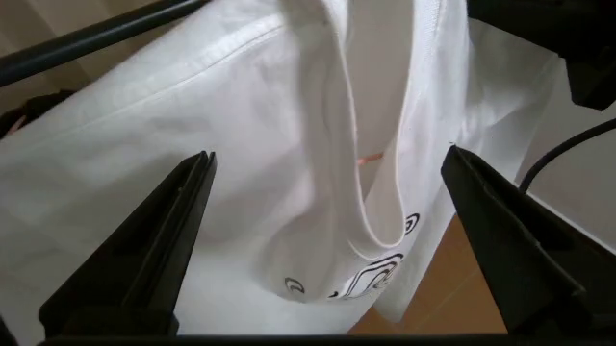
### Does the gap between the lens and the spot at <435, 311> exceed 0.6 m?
Yes

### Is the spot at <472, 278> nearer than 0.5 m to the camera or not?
No

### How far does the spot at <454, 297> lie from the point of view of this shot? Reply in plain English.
From where the picture was taken, the spot at <454, 297> is about 1.26 m away.

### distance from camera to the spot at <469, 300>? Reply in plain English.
Relative to the camera, the spot at <469, 300> sits at a depth of 1.25 m.

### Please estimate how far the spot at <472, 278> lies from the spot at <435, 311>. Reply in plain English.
The real-world distance between the spot at <472, 278> and the spot at <435, 311> is approximately 0.22 m.

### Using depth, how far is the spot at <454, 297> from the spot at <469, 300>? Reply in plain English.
A string stretched from the spot at <454, 297> to the spot at <469, 300> would measure 0.06 m.

